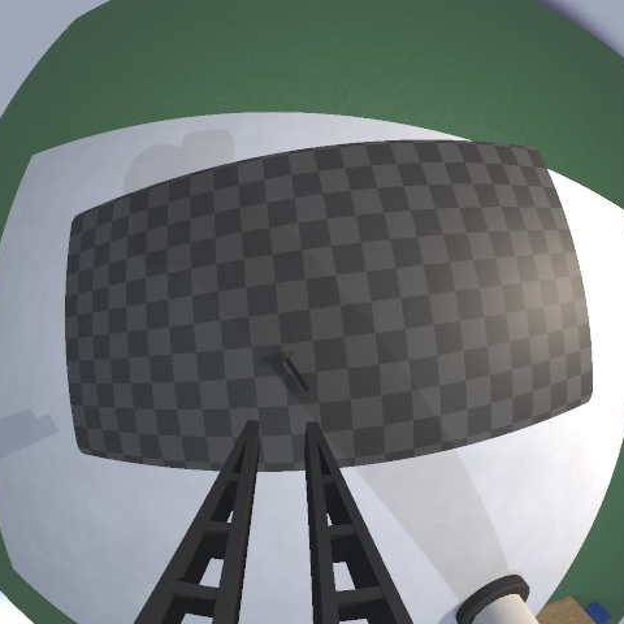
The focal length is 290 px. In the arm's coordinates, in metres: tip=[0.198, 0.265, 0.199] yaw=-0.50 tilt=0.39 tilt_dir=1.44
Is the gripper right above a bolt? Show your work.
Bolt: at (294, 369)
Spot straight below the gripper: (306, 389)
Gap right in the image ≈ -0.009 m
Gap up in the image ≈ 0.014 m
Image right, in the arm's axes = (cos(yaw), sin(yaw)) = (cos(-0.50), sin(-0.50)) = (0.878, -0.479)
Image up, in the arm's axes = (-sin(yaw), cos(yaw)) = (0.479, 0.878)
Move = gap right · image right + gap up · image up = -0.009 · (0.878, -0.479) + 0.014 · (0.479, 0.878) = (-0.001, 0.017) m
Goal = tip + move = (0.198, 0.265) + (-0.001, 0.017) = (0.197, 0.282) m
Distance to move = √((-0.001)² + 0.017²) = 0.017 m
Lined up (within 0.02 m)? 0.017 < 0.02, so yes
